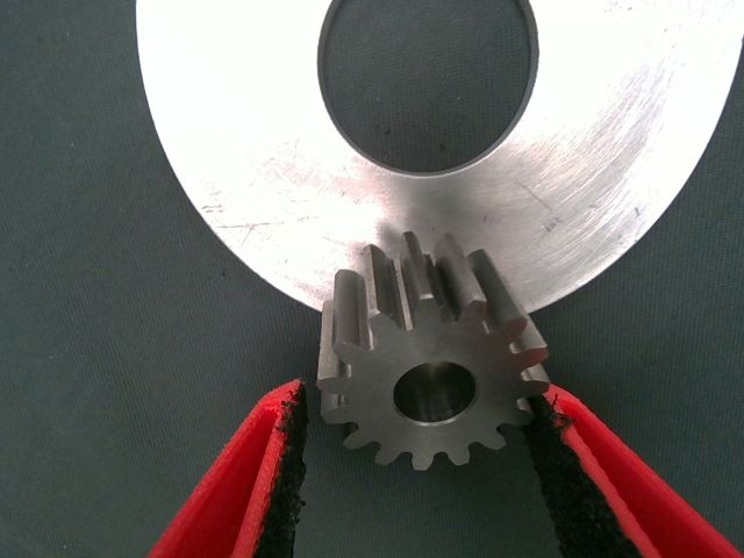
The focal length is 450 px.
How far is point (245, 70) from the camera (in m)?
0.10
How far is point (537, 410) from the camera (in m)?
0.08
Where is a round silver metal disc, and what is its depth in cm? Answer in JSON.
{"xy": [608, 138], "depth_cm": 10.6}
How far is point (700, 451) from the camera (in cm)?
14.3
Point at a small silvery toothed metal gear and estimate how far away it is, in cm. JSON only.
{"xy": [433, 355], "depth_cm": 7.8}
